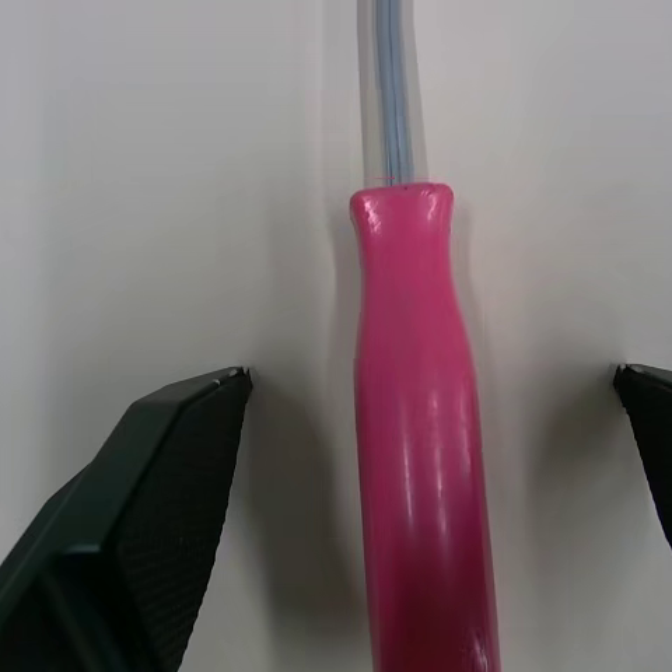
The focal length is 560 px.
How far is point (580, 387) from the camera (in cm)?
10.0
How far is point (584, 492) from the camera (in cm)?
9.8
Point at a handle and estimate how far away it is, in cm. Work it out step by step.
Pixel: (415, 464)
Edges: (358, 435), (478, 425)
Size in pixels = sqrt((478 - 358)^2 + (435 - 425)^2) = 120 px
True size: about 1.8 cm
Depth = focal length * true size / size in pixels = 560 * 1.8 / 120 = 8.4 cm
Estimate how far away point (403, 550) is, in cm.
7.9
